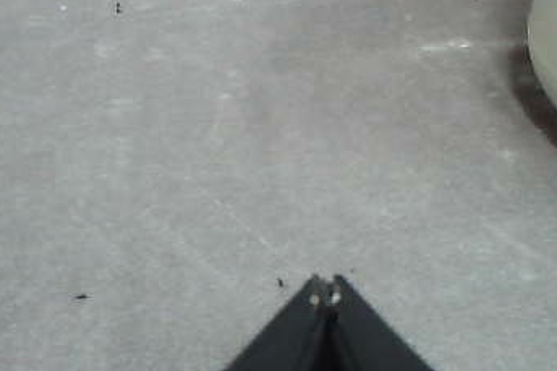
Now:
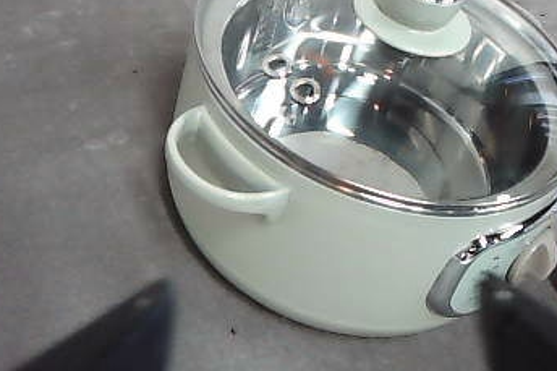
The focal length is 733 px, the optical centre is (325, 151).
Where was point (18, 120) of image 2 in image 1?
[351, 25]
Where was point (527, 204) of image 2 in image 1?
out of view
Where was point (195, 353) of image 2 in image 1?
out of view
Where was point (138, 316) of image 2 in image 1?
on the gripper
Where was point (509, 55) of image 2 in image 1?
out of view
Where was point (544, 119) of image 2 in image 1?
out of view
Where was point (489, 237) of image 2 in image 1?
out of view
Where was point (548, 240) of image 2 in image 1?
out of view
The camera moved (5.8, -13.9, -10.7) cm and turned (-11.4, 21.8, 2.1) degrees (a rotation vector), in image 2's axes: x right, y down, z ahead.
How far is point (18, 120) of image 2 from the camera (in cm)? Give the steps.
Match in image 1: (351, 25)
Lens distortion: small
With the camera's turn undone = (351, 25) rotated by (11.4, -21.8, -2.1) degrees = (45, -144)
Shift in y = -144 - 120 = -264 px
Pixels from centre = -144 - 151 = -295 px
Depth = (focal length * move down - pixels from centre * move ahead) / shift = (733 * (-13.9) - (-295) * (-10.7)) / (-264) = (-10188.7 - 3156.5) / (-264) = -13345.2 / (-264) = 50.6 cm
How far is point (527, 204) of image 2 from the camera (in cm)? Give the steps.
Match in image 1: out of view, so can't triangulate
Estimated depth ~ 37.9 cm
